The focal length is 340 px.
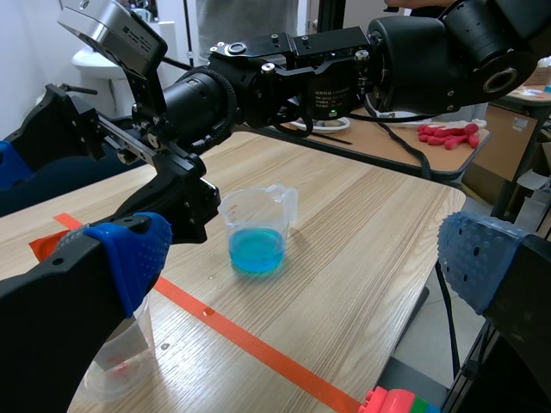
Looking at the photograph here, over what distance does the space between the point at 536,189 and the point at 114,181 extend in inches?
68.45

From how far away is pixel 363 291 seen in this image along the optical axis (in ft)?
1.388

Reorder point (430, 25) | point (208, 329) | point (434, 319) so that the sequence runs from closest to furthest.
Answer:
1. point (430, 25)
2. point (208, 329)
3. point (434, 319)

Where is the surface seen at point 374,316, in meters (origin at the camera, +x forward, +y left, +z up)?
(0.389, -0.110, -0.119)

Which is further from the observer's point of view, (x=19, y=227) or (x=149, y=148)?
(x=19, y=227)

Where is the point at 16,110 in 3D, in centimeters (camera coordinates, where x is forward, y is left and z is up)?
(197.4, 154.2, 60.7)

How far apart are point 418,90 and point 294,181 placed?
1.403 feet

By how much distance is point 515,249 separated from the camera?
0.081 m

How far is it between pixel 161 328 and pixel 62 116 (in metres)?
0.230

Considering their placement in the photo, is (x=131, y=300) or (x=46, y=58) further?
(x=46, y=58)

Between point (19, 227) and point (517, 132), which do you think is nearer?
point (19, 227)

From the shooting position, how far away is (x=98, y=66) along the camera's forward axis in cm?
211.5

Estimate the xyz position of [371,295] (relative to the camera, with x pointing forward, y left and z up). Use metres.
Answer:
(0.416, -0.115, -0.101)

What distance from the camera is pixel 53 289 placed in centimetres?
6.5

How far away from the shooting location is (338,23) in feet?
3.264

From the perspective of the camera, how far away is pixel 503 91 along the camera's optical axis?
0.273 metres

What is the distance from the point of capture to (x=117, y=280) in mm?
85

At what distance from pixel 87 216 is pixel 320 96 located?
455mm

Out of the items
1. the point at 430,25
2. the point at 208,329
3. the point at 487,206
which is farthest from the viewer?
the point at 487,206

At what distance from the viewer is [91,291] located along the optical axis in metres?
0.076

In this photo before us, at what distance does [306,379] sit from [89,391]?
7.51 inches

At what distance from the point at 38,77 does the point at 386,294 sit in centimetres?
251.0

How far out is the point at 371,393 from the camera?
27.9 centimetres
